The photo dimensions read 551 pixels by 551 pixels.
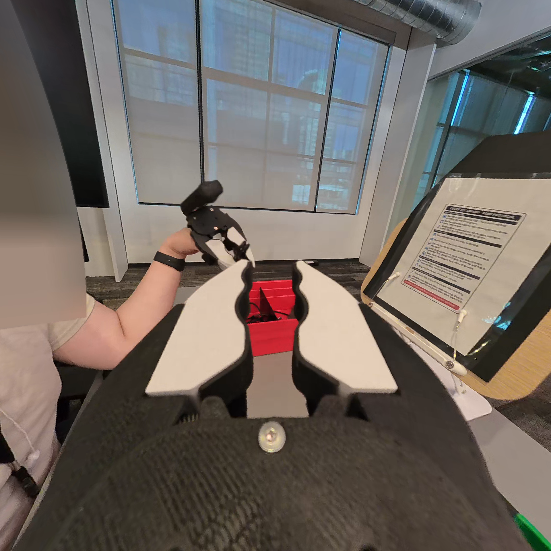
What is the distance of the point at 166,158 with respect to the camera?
2.57 metres

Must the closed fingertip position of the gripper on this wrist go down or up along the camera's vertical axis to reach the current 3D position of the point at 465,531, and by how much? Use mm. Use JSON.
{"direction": "down", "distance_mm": 49}

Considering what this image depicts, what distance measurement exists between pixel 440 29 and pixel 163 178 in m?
3.23

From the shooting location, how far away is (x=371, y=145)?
3196 millimetres

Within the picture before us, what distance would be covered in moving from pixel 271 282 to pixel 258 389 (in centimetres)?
32.0

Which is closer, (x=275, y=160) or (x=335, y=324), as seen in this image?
(x=335, y=324)

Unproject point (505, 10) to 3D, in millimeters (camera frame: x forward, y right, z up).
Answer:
(2063, 2052, 2367)

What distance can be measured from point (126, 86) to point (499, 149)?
3070mm

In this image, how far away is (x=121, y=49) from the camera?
2.16 metres

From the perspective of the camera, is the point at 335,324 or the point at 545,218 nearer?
the point at 335,324

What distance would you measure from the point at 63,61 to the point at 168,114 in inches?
63.93

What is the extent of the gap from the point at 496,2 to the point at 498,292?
137.96 inches

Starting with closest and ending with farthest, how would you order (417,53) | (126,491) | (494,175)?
(126,491)
(494,175)
(417,53)

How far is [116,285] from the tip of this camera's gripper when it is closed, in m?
2.77

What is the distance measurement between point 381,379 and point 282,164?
10.776ft

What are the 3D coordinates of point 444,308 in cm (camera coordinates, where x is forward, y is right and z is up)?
(41.2, 30.2, -5.8)

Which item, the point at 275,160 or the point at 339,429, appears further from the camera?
the point at 275,160

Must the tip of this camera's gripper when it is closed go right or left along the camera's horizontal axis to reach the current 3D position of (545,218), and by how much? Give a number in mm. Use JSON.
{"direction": "right", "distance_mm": 382}

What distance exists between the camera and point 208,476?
44 millimetres

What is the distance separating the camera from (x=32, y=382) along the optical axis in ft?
1.03

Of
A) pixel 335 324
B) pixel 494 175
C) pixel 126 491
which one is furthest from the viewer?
pixel 494 175

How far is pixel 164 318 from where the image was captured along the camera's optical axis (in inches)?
3.46

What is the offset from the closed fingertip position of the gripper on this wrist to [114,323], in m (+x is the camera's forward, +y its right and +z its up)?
(0.302, -0.309, -0.100)

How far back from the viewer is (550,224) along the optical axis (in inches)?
12.64

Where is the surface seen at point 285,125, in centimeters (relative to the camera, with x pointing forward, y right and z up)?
(284.4, 12.5, 184.5)

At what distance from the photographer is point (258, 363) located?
526 mm

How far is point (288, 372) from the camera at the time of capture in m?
0.51
